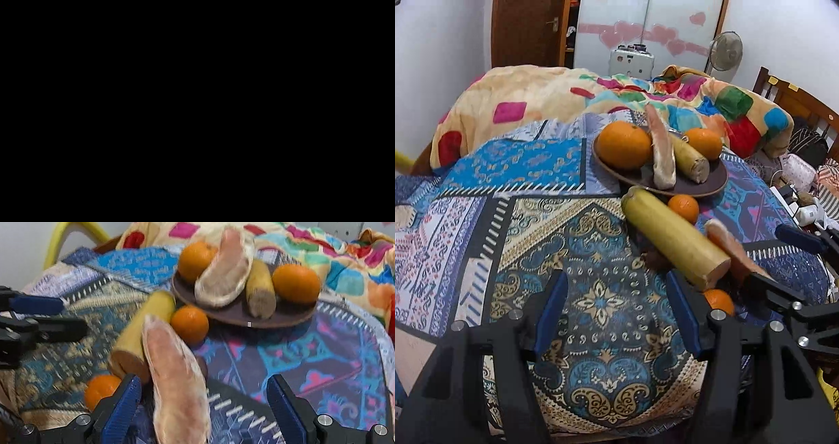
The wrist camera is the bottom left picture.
The real-world width of the pale pink fruit at (226, 274) is close to 49 millimetres.
The dark brown plate at (277, 318) has a depth from the camera of 228 millimetres.
The pale pink fruit at (226, 274) and the dark brown plate at (277, 318) sit about 77 millimetres from each other.
The camera sees the pale pink fruit at (226, 274) at a depth of 238 millimetres.
